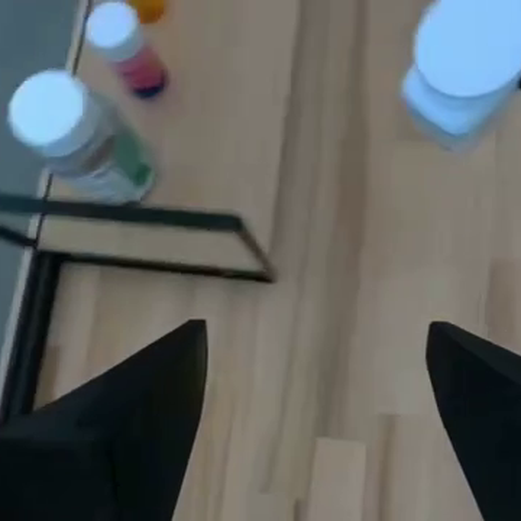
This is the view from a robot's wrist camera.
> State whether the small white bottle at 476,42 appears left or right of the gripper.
right
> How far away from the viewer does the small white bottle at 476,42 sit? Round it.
about 0.16 metres
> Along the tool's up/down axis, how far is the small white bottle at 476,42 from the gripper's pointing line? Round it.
0.07 metres up
